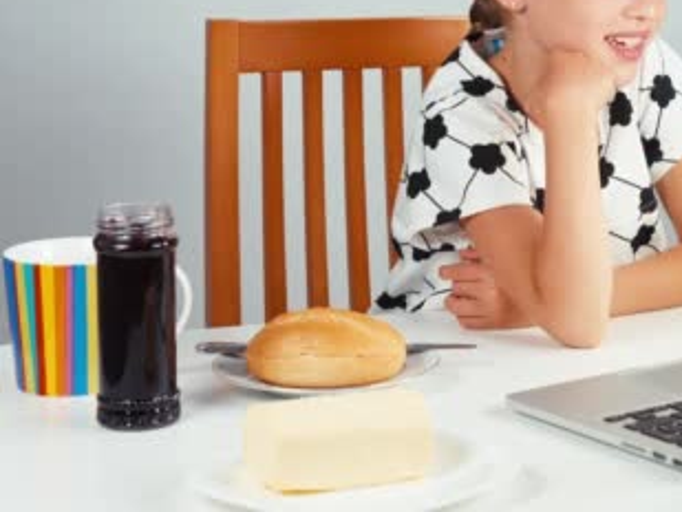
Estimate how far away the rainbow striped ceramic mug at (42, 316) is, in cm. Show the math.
Endpoints: (45, 239), (62, 396)
Physical size ≈ 10.7 cm
Size in pixels = √((62 - 45)² + (396 - 239)²) = 158 px
Focal length ≈ 2910 px
Depth = focal length × physical size / size in pixels = 2910 × 10.7 / 158 = 197.1 cm
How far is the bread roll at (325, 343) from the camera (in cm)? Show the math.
Endpoints: (246, 347), (406, 347)
Physical size ≈ 10.9 cm
Size in pixels = 406 - 246 = 160 px
Depth = focal length × physical size / size in pixels = 2910 × 10.9 / 160 = 198.2 cm
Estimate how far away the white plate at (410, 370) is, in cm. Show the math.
Endpoints: (211, 368), (436, 365)
Physical size ≈ 15.5 cm
Size in pixels = √((436 - 211)² + (368 - 365)²) = 225 px
Depth = focal length × physical size / size in pixels = 2910 × 15.5 / 225 = 200.5 cm
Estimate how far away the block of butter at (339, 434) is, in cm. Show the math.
Endpoints: (243, 453), (434, 430)
Physical size ≈ 11.6 cm
Size in pixels = √((434 - 243)² + (453 - 430)²) = 192 px
Depth = focal length × physical size / size in pixels = 2910 × 11.6 / 192 = 175.8 cm
